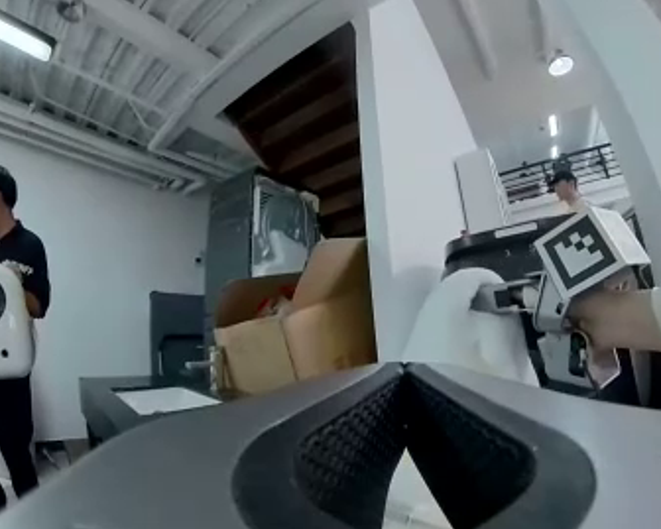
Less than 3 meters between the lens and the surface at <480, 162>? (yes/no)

Yes.

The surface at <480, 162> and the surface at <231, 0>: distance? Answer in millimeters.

The distance is about 2082 millimeters.

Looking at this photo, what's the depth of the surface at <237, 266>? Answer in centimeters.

Roughly 175.8 centimeters.

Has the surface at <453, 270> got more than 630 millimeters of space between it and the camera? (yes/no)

Yes.

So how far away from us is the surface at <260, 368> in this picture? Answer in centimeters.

110.0 centimeters from the camera.

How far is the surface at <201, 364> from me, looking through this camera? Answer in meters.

1.240 meters or so.

